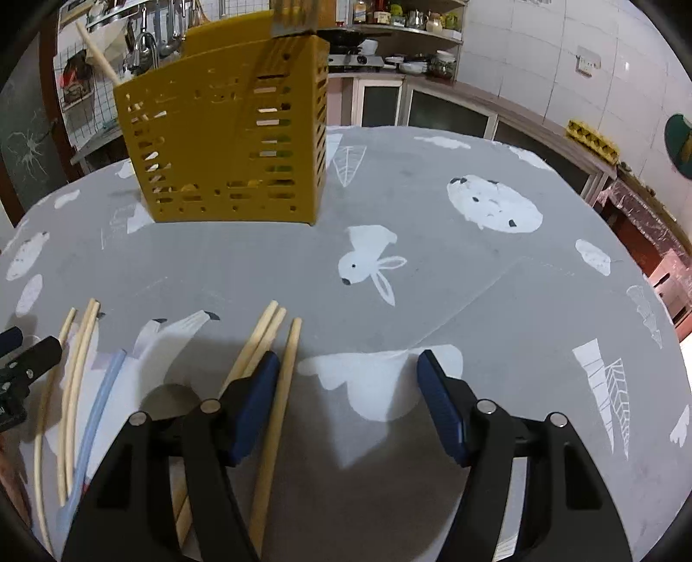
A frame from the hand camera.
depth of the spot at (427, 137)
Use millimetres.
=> 304 mm
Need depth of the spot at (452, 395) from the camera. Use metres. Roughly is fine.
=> 0.08 m
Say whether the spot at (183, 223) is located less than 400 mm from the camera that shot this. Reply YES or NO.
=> YES
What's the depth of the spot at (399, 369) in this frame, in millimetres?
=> 121 mm
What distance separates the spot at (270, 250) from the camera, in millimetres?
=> 168 mm
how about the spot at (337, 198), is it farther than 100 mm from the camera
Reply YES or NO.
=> YES
